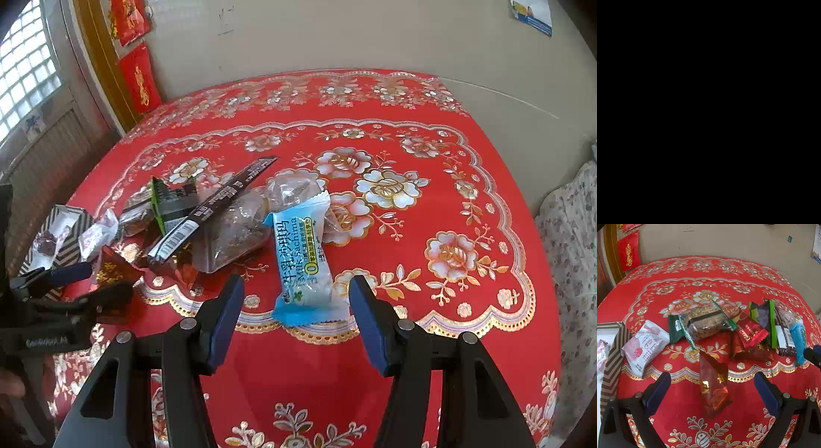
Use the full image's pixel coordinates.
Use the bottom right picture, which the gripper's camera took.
> The red floral tablecloth located at <713, 281> and the dark red foil pouch located at <713, 384>: which of them is farther from the lens?
the red floral tablecloth
> Do you know how wide the dark red foil pouch located at <713, 384> is? Roughly is fine.
1 inch
